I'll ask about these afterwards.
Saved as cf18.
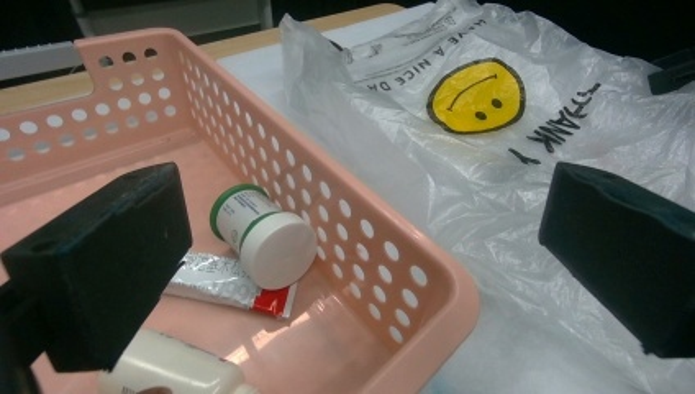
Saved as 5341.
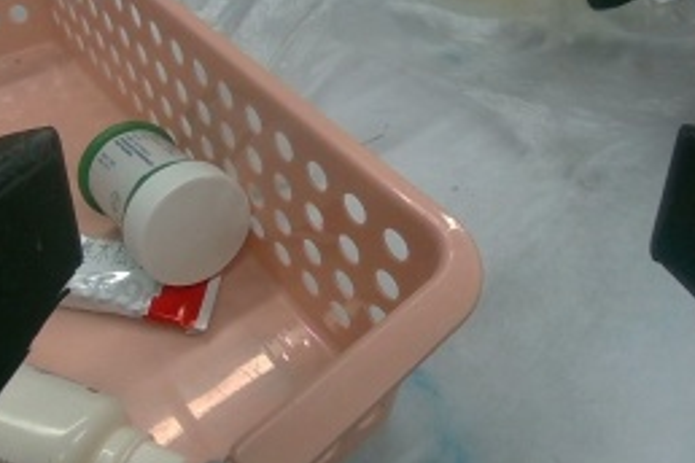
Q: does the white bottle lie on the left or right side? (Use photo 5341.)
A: Left
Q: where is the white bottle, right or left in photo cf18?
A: Left
